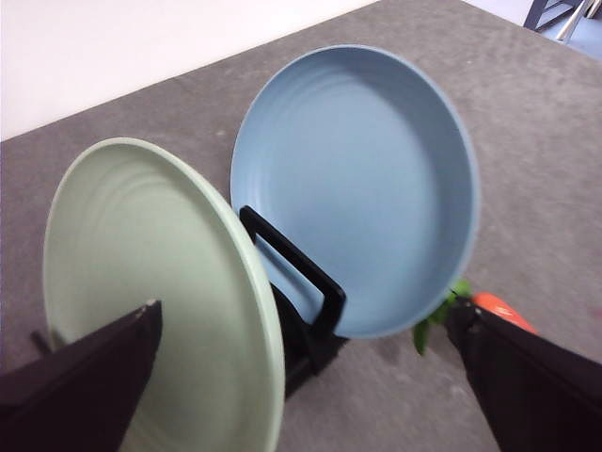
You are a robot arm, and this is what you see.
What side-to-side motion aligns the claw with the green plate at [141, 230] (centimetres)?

9.3 cm to the left, roughly.

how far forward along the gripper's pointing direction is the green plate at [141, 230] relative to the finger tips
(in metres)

0.115 m ahead.

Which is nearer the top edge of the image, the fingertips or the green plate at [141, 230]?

The green plate at [141, 230] is closer to the top edge than the fingertips.

